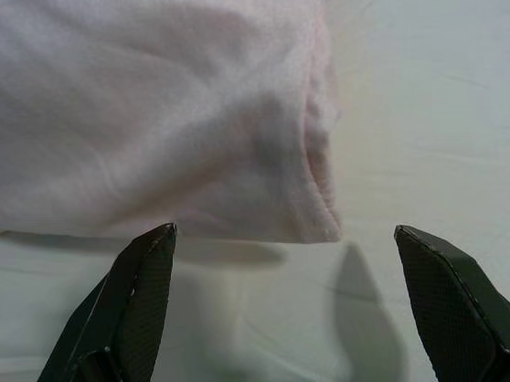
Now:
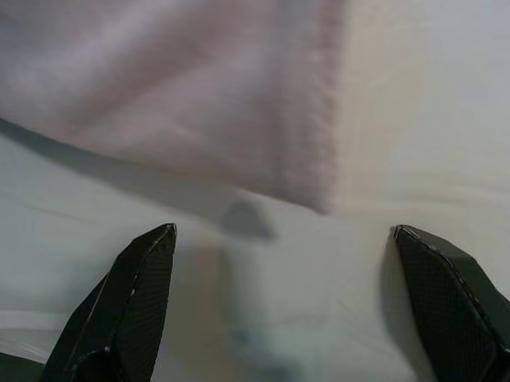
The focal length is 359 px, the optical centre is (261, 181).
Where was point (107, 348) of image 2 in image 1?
on the gripper
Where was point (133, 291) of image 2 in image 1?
on the gripper
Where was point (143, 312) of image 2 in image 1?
on the gripper
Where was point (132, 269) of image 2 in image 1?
on the gripper
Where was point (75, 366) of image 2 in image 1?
on the gripper
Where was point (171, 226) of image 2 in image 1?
on the gripper
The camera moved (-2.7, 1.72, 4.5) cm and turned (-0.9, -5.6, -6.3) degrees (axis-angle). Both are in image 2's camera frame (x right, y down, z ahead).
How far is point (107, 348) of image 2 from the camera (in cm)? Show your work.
In image 1: it moves with the camera, so can't triangulate
Depth ≈ 6.5 cm
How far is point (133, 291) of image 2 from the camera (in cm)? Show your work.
In image 1: it moves with the camera, so can't triangulate
Depth ≈ 7.5 cm
